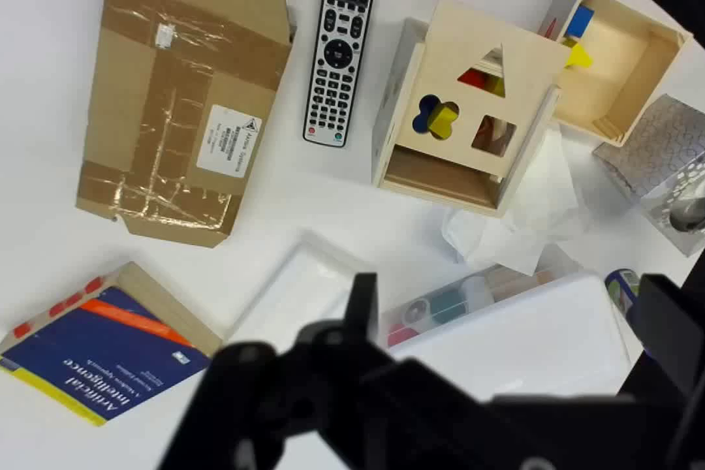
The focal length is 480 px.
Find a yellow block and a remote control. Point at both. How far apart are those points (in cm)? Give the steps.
Yellow block: pixel (581, 59), depth ~ 53.5 cm
Remote control: pixel (322, 115), depth ~ 55.3 cm
Gap across the image ~ 29.8 cm
Depth gap = 55.3 - 53.5 = 1.8 cm
Straight-line distance = sqrt(gap across the image**2 + depth gap**2) = sqrt(29.8**2 + 1.8**2) = 29.9 cm
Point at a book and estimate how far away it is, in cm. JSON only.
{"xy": [116, 343], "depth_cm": 66.9}
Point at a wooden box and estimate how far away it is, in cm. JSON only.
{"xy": [505, 111], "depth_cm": 44.3}
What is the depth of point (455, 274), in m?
0.712
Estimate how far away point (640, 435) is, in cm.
8.6
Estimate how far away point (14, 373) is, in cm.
67.4
